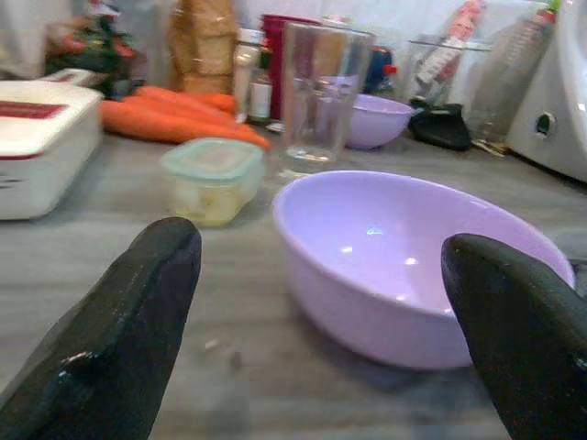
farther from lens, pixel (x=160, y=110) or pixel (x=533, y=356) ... pixel (x=160, y=110)
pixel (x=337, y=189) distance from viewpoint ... 23 centimetres
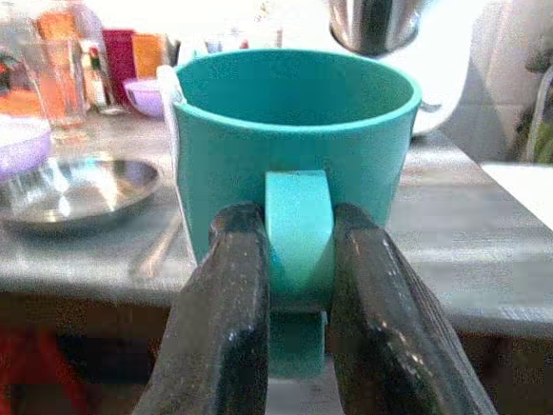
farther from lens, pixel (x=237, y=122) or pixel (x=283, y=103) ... pixel (x=283, y=103)
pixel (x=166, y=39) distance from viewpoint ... 80 centimetres
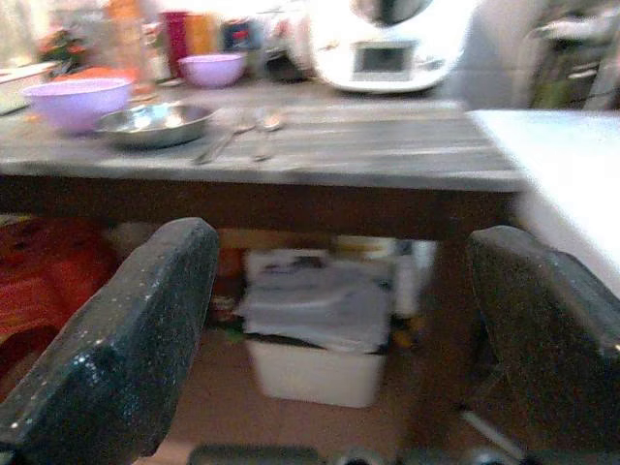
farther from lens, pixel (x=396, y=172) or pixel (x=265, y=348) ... pixel (x=265, y=348)
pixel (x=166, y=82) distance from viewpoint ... 97 centimetres
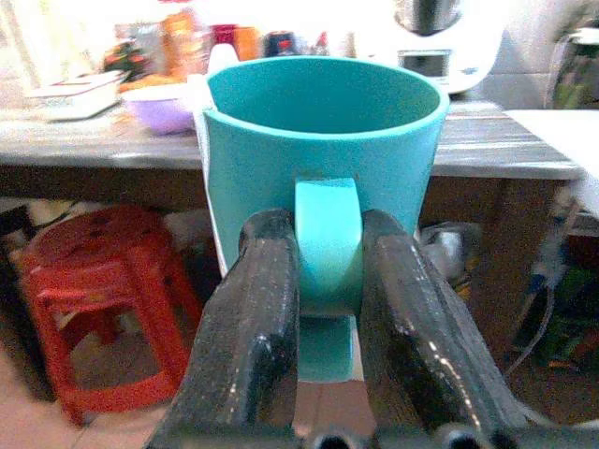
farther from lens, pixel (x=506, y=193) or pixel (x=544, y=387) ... pixel (x=544, y=387)
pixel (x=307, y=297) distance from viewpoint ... 8 centimetres
